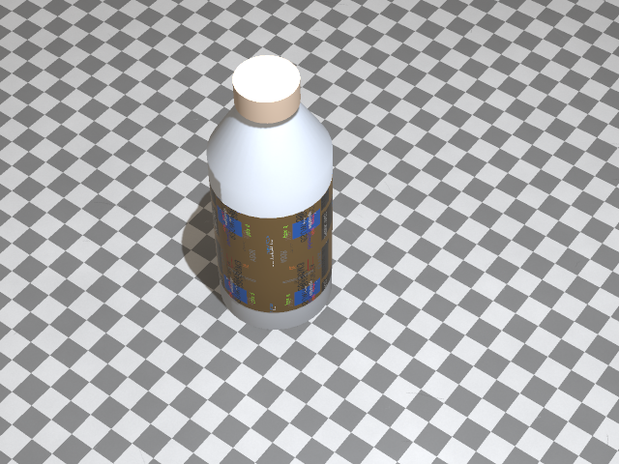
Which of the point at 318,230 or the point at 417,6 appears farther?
the point at 417,6

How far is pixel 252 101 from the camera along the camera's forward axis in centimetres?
57.2

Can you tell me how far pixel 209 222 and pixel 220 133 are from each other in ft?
0.415

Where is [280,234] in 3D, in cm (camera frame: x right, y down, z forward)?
(-1.3, 0.1, 61.8)

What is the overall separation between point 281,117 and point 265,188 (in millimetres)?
35

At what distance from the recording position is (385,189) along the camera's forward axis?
29.06 inches

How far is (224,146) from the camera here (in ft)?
1.967

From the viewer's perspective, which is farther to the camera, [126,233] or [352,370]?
[126,233]

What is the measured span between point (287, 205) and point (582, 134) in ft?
0.777

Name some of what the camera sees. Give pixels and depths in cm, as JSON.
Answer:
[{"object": "bottle", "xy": [272, 199], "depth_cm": 59.9}]

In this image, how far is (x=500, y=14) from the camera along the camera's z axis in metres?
0.831

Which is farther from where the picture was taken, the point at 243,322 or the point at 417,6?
the point at 417,6

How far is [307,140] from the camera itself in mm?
597

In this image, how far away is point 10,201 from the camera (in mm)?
735

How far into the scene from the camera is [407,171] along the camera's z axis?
2.450 feet

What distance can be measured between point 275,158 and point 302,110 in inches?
1.01

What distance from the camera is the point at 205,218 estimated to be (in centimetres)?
72.6

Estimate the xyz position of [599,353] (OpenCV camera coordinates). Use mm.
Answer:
(147, 62, 667)
